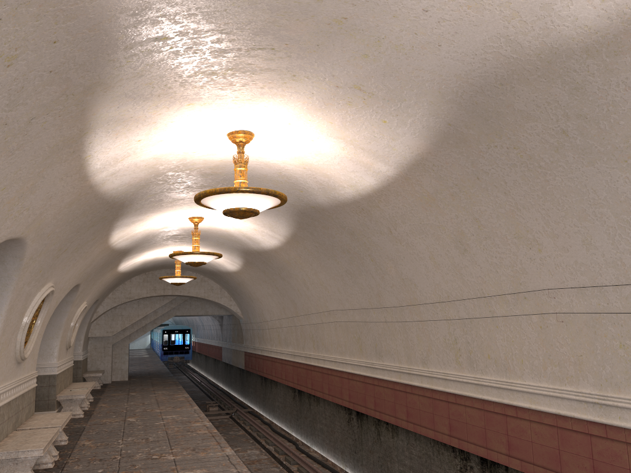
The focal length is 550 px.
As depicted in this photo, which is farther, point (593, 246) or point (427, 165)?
point (427, 165)

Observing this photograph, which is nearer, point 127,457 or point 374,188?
point 374,188

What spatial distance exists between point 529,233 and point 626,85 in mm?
1912

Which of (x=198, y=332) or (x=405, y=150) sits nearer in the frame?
(x=405, y=150)

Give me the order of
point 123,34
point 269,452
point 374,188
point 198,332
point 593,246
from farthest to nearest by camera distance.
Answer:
point 198,332
point 269,452
point 374,188
point 593,246
point 123,34

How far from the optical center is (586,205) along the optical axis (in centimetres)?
441

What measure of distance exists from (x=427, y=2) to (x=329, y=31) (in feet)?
2.49

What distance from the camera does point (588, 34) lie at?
334 cm

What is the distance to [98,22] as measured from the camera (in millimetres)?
3138

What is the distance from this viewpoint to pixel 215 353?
93.1 ft

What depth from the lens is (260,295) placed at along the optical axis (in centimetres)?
1604

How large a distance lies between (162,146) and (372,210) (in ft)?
9.18

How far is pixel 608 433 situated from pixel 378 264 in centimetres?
405

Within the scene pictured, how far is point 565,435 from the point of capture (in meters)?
5.23

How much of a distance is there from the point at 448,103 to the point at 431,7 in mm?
1102

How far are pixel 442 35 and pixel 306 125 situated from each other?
2160 millimetres

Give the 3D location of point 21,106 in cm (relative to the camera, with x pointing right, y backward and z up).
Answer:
(-185, -344, 82)

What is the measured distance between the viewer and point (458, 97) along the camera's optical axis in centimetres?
443

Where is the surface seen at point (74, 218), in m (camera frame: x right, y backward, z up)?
(-2.98, -6.76, 0.22)

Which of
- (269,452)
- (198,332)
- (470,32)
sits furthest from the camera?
(198,332)

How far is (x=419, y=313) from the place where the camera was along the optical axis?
7716 mm

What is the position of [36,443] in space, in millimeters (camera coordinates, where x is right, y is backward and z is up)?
(-3545, -6948, -2637)

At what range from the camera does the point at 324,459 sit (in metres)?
11.9
